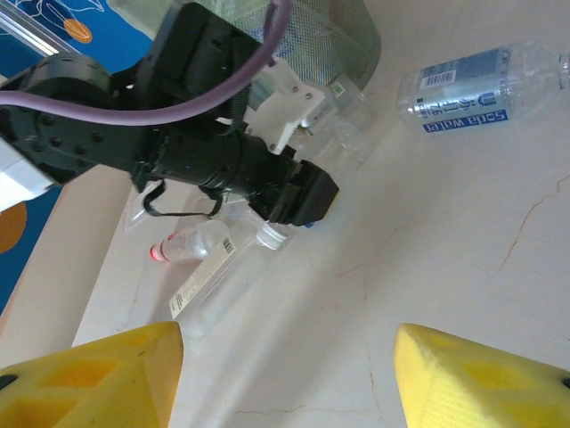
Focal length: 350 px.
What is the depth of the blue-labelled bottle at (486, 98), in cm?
32.5
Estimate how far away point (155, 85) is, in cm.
23.1
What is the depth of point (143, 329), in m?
0.085
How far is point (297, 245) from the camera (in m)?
0.440
